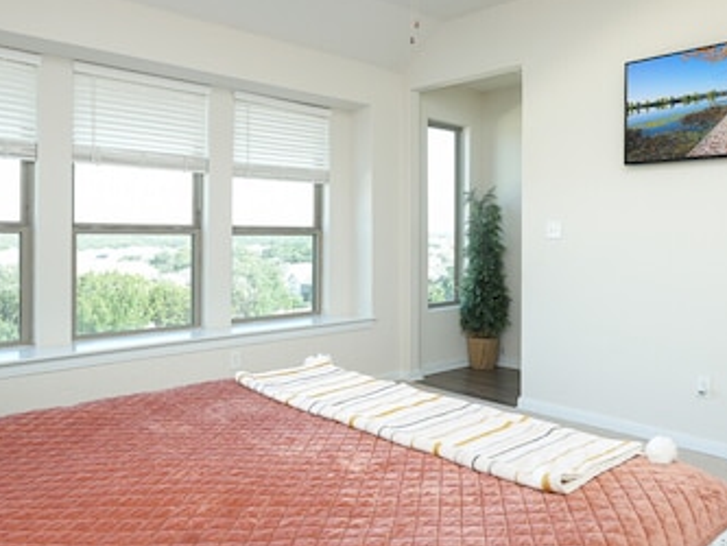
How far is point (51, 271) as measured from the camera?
3834 mm

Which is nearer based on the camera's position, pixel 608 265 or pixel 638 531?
pixel 638 531

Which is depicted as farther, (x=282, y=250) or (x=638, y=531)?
(x=282, y=250)

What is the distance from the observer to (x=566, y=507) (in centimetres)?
142

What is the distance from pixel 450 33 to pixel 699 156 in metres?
2.20

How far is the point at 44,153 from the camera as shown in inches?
149

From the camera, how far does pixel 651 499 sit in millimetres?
1457

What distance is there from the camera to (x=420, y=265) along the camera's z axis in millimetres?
5210

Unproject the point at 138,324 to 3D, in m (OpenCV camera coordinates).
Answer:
(-1.43, 0.32, 4.34)

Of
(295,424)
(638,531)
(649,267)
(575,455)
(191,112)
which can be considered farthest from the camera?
(191,112)

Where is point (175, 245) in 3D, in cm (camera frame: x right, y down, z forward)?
(-125, -20, 446)

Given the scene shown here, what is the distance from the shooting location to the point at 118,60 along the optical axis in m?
3.85

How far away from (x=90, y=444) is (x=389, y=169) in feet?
11.6

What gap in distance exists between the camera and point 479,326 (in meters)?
5.43

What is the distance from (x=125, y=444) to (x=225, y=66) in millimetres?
2889

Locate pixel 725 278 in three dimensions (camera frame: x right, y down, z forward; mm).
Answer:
(2019, 32, 3239)

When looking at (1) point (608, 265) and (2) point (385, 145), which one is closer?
(1) point (608, 265)

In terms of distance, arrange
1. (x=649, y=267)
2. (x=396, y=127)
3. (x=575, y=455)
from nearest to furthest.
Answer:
(x=575, y=455)
(x=649, y=267)
(x=396, y=127)

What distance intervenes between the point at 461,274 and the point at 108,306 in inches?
118

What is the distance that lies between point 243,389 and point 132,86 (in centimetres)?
243

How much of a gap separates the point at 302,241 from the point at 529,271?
6.07ft

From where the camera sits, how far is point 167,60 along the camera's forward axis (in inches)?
154

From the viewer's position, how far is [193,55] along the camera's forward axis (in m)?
4.01
